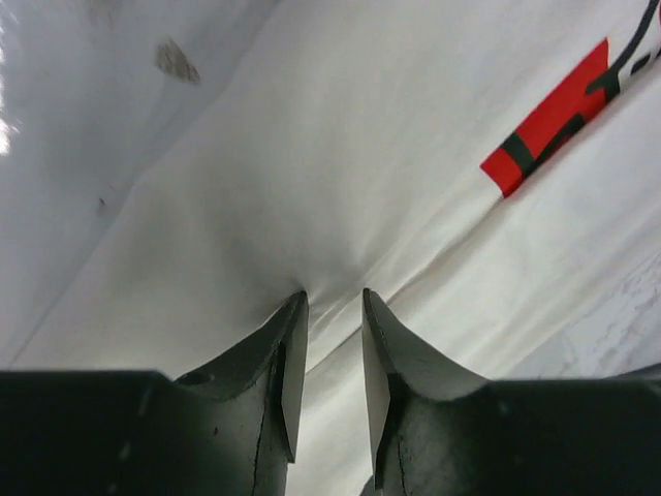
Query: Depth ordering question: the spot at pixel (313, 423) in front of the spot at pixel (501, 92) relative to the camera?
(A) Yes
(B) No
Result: (B)
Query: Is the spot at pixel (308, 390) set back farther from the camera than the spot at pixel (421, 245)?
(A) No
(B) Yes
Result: (B)
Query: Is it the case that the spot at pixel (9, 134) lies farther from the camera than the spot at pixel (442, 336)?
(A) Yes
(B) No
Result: (B)
